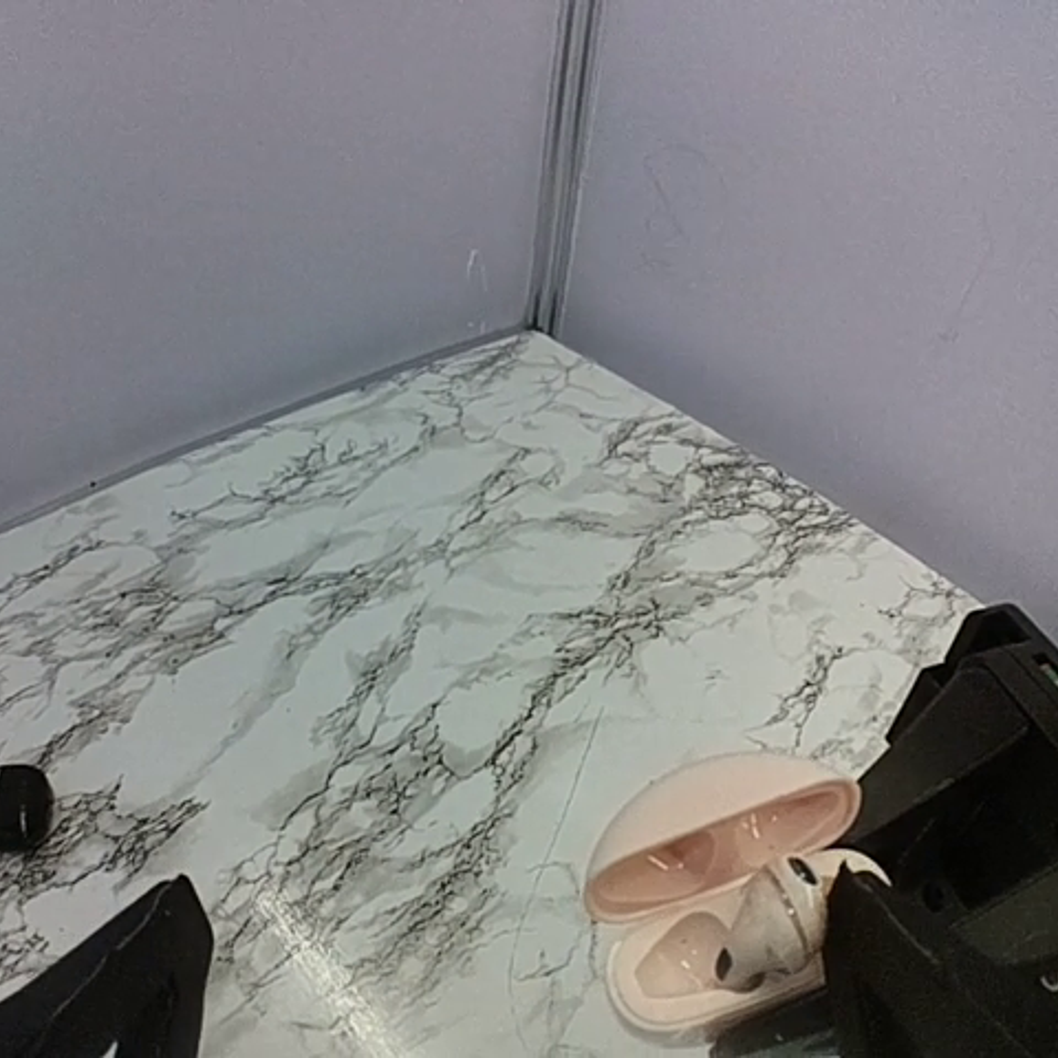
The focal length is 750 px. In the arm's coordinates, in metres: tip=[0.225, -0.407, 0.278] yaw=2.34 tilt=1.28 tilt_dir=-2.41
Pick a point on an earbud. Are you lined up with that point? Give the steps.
Earbud: at (772, 922)
Where the gripper would land if lowered vertically: below the picture
Offset right in the picture: about 0.039 m
Offset up in the picture: about 0.000 m
Picture right, in the arm's axes = (cos(yaw), sin(yaw)) = (cos(2.34), sin(2.34)) = (-0.696, 0.718)
Picture up, in the arm's axes = (-sin(yaw), cos(yaw)) = (-0.718, -0.696)
Move = offset right * picture right + offset up * picture up = 0.039 * (-0.696, 0.718) + 0.000 * (-0.718, -0.696) = (-0.027, 0.028) m
Goal = tip + move = (0.225, -0.407) + (-0.027, 0.028) = (0.198, -0.379) m
Length of the move = sqrt((-0.027)^2 + 0.028^2) = 0.039 m
Lined up (within 0.02 m)? 0.039 >= 0.02, so no
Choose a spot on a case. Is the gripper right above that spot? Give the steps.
Case: at (682, 970)
Where the gripper would land if lowered vertically: below the picture
Offset right in the picture: about 0.028 m
Offset up in the picture: about -0.003 m
Picture right, in the arm's axes = (cos(yaw), sin(yaw)) = (cos(2.34), sin(2.34)) = (-0.696, 0.718)
Picture up, in the arm's axes = (-sin(yaw), cos(yaw)) = (-0.718, -0.696)
Move = offset right * picture right + offset up * picture up = 0.028 * (-0.696, 0.718) + (-0.003) * (-0.718, -0.696) = (-0.017, 0.022) m
Goal = tip + move = (0.225, -0.407) + (-0.017, 0.022) = (0.208, -0.385) m
Length of the move = sqrt((-0.017)^2 + 0.022^2) = 0.028 m
Lined up (within 0.02 m)? 0.028 >= 0.02, so no
